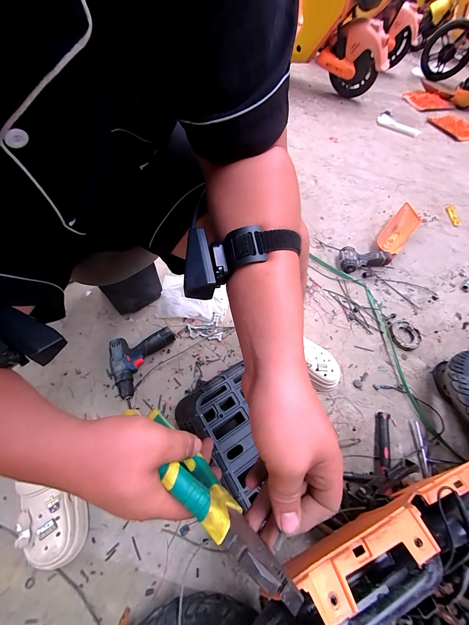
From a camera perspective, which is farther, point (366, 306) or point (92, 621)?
point (366, 306)

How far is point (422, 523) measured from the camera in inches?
13.50

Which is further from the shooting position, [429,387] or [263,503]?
[429,387]

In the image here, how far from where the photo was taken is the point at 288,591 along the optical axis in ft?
0.552

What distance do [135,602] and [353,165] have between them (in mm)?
1951

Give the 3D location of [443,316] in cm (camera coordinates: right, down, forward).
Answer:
(79.7, 1.4, 92.3)

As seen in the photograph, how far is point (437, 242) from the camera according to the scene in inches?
45.44

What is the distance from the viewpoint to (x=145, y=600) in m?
0.496

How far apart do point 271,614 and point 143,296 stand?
29.58 inches

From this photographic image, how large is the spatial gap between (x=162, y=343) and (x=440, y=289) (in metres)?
1.116

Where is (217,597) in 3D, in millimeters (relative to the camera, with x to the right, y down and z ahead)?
(-31, 527, 447)

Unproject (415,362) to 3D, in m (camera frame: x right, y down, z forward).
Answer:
(0.615, 0.169, 0.823)

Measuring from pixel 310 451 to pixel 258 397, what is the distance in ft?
0.163

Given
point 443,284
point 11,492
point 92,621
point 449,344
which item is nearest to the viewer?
point 92,621

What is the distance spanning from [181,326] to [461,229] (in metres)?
1.438

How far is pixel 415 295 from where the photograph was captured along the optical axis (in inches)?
38.13

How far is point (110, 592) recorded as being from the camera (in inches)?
19.49

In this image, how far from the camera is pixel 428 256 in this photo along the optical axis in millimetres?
1093

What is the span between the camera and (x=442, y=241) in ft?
3.792

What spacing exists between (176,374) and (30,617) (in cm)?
53.6

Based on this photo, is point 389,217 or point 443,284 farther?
point 389,217

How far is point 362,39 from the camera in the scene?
5.586ft

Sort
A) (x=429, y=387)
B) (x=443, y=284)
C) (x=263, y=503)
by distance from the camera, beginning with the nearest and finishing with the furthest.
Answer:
1. (x=263, y=503)
2. (x=429, y=387)
3. (x=443, y=284)
